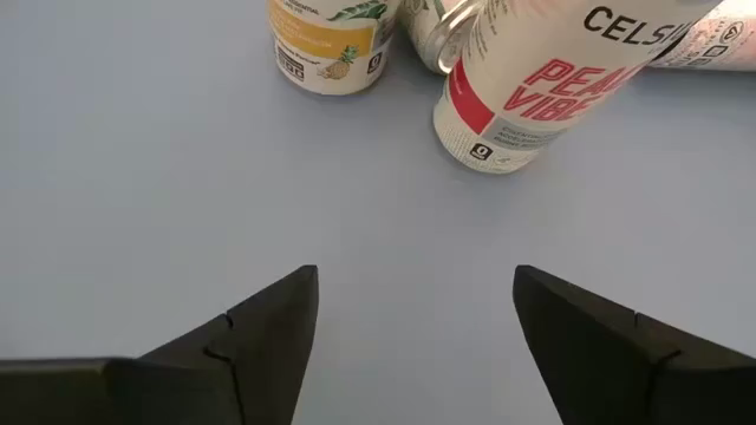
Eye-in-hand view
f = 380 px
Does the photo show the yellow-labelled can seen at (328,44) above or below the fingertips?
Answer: above
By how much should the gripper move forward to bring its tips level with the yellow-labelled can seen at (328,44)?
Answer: 2.9 in
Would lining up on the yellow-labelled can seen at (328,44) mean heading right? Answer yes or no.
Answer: no
